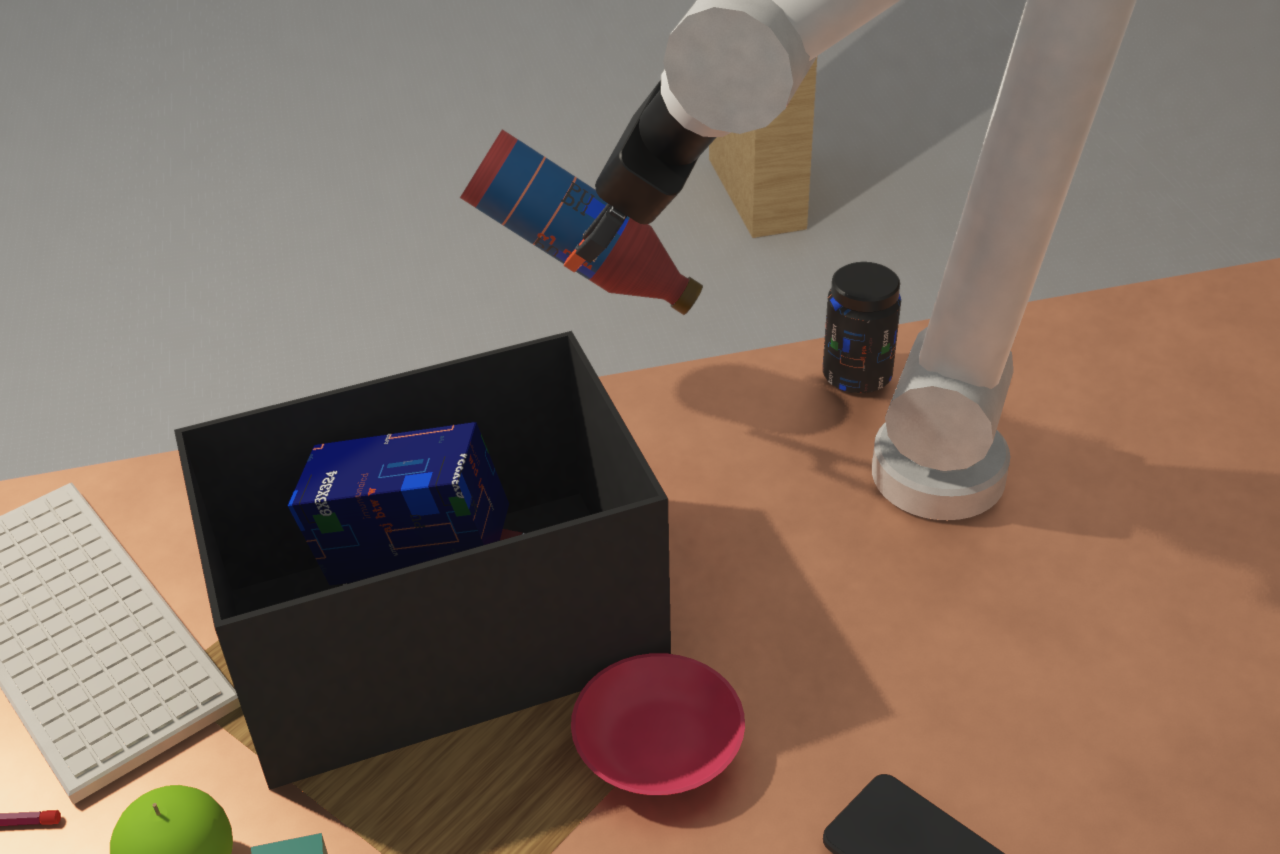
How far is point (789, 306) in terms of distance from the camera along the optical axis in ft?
9.72

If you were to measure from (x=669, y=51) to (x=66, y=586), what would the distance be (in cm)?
62.9

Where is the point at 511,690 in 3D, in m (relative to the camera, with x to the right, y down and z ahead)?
(-0.092, 0.188, 1.017)

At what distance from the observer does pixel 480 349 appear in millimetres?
2881

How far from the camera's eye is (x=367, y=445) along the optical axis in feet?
3.39

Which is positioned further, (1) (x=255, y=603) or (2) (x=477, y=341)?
(2) (x=477, y=341)

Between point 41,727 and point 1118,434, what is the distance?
2.942 ft

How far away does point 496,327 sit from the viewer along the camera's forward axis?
2935 millimetres

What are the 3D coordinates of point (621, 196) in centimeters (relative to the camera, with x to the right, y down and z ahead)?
(-1.3, -16.8, 103.9)

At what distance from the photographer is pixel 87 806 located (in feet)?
3.23

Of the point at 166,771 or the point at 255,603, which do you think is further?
the point at 255,603

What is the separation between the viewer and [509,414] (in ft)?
3.67

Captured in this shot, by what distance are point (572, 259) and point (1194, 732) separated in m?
0.58

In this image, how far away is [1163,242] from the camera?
3.10m

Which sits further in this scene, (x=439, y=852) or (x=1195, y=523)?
(x=1195, y=523)

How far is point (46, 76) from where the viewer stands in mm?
3829

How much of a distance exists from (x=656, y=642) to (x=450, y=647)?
0.16 meters
